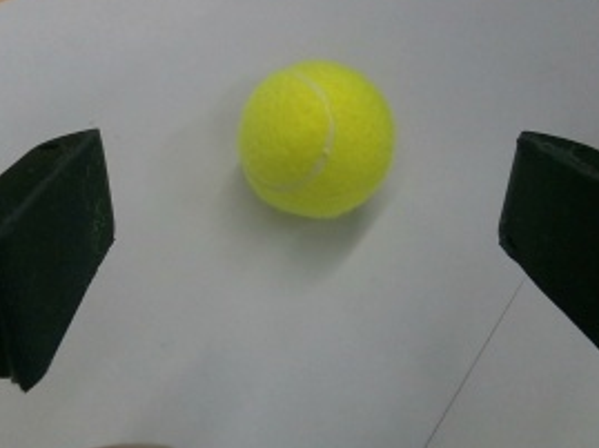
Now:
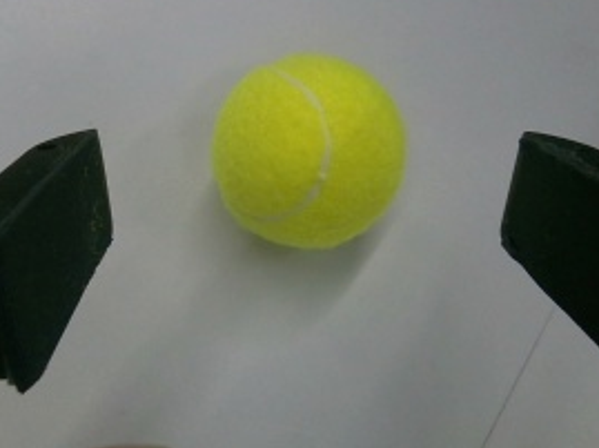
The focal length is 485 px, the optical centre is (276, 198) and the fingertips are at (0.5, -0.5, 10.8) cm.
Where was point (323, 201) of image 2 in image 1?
[328, 172]
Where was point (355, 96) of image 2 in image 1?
[352, 91]
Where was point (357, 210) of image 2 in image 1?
[355, 181]
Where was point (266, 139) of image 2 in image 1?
[283, 122]
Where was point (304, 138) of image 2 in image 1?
[313, 121]
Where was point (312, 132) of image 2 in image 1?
[319, 117]
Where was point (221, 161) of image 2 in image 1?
[246, 143]
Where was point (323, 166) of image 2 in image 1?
[328, 143]
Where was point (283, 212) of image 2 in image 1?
[296, 181]
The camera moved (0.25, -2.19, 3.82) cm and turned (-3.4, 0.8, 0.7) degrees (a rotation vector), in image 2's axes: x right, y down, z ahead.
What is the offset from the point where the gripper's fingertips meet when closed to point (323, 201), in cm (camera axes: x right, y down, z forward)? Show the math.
In image 1: (328, 172)
Lens distortion: small
Corrected for the turn = (328, 172) rotated by (3.4, -0.8, -0.7) degrees = (321, 142)
Parallax in y = 142 - 201 = -59 px
Pixels from centre = 142 - 198 = -56 px
Depth = (focal length * move down - pixels from centre * move ahead) / parallax = (485 * (-2.19) - (-56) * 3.82) / (-59) = (-1062.15 - (-213.92)) / (-59) = -848.23 / (-59) = 14.4 cm
Right of the camera = (x - centre x) * depth / focal length = (323 - 276) * 14.4 / 485 = 1.4 cm
Down from the camera = (y - centre y) * depth / focal length = (201 - 198) * 14.4 / 485 = 0.1 cm
From the fingertips = (right, down, depth) - fingertips = (1.4, 0.1, 14.4) - (0.5, -0.5, 10.8) = (0.9, 0.6, 3.6) cm
Between the fingers? no
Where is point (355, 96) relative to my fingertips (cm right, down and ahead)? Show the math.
In image 1: (352, 91)
Lens distortion: small
Corrected for the turn = (352, 91) rotated by (3.4, -0.8, -0.7) degrees = (345, 60)
Parallax in y = 60 - 96 = -36 px
Pixels from centre = 60 - 198 = -138 px
Depth = (focal length * move down - pixels from centre * move ahead) / parallax = (485 * (-2.19) - (-138) * 3.82) / (-36) = (-1062.15 - (-527.16)) / (-36) = -534.99 / (-36) = 14.9 cm
Right of the camera = (x - centre x) * depth / focal length = (355 - 276) * 14.9 / 485 = 2.4 cm
Down from the camera = (y - centre y) * depth / focal length = (96 - 198) * 14.9 / 485 = -3.1 cm
From the fingertips = (right, down, depth) - fingertips = (2.4, -3.1, 14.9) - (0.5, -0.5, 10.8) = (1.9, -2.6, 4.1) cm
Between the fingers? no
